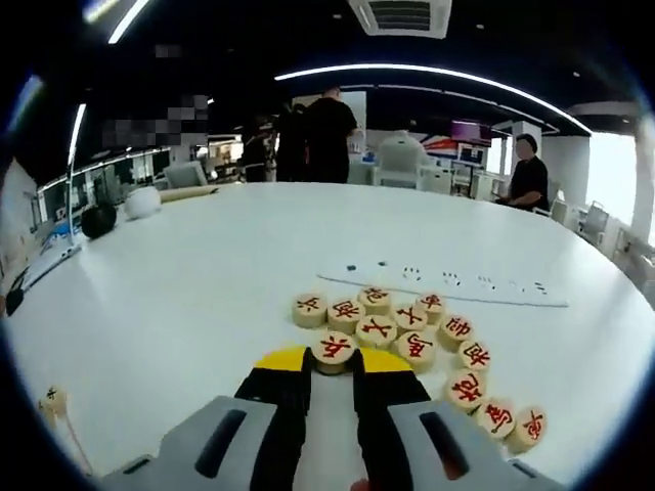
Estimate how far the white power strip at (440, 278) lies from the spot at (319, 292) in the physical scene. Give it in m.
0.12 metres
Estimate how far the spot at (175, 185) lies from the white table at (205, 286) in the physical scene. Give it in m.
1.41 metres
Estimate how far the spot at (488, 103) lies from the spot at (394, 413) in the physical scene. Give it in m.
6.16 metres
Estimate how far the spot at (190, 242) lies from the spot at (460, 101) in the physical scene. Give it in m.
6.09 metres
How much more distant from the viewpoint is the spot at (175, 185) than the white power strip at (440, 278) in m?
0.95 metres
